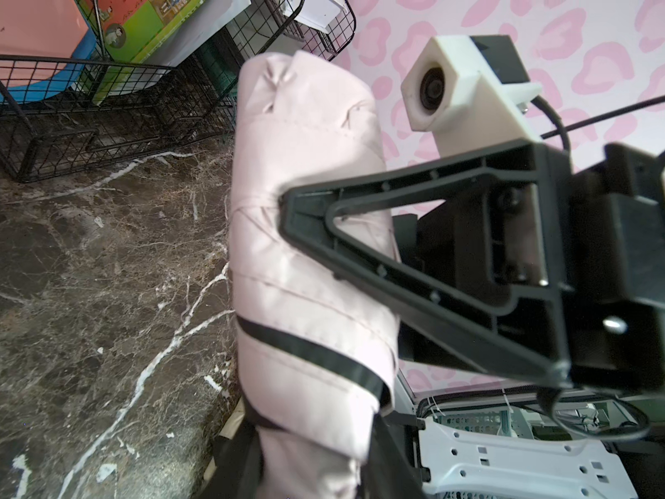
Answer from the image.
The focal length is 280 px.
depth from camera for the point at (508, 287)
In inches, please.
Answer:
3.2 in.
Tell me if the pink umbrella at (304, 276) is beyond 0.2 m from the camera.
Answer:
No.
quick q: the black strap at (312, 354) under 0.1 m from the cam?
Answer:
Yes.
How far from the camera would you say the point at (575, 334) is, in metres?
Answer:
0.079 m.
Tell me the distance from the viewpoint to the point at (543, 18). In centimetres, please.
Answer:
41.3 cm.
